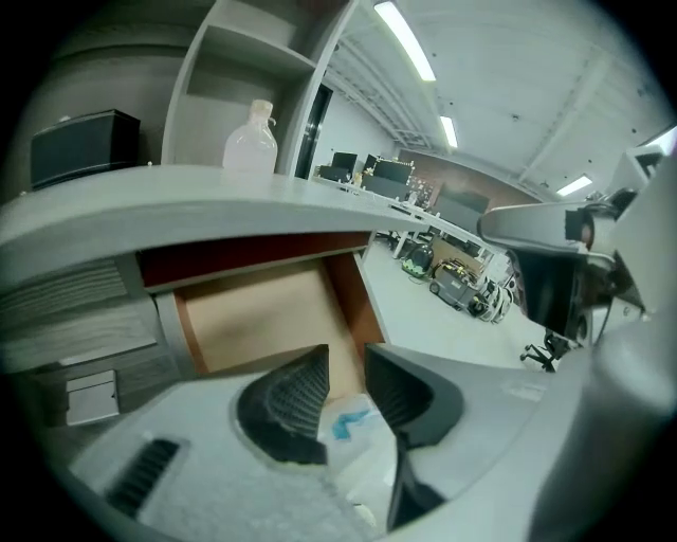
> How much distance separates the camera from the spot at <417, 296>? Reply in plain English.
Roughly 5.0 feet.
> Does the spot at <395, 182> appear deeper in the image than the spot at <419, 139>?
No.
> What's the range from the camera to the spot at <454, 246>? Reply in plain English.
Estimated at 6.0 feet.
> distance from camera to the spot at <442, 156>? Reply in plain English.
About 11.5 feet.
